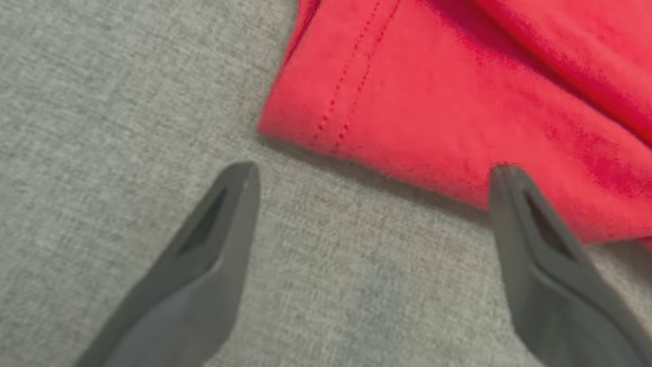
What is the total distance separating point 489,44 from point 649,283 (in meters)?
0.08

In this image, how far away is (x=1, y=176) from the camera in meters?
0.11

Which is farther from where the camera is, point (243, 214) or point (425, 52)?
point (425, 52)

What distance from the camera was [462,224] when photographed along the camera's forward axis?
14.1 centimetres

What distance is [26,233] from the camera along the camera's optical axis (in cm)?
10.9

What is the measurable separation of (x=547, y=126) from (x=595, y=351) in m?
0.09

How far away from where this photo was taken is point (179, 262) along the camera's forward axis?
8.6 centimetres

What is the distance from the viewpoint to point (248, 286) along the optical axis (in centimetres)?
11.9

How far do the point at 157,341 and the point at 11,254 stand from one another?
0.160 feet

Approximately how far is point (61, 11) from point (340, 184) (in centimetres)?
7.2

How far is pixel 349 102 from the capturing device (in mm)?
135

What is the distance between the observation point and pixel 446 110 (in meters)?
0.14

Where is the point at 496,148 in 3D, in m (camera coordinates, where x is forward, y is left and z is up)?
(0.143, -0.043, 0.009)

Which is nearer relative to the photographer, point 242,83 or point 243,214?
point 243,214

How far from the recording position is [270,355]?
11.6 centimetres

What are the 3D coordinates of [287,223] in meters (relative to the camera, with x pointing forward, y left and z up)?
(0.126, 0.008, -0.009)
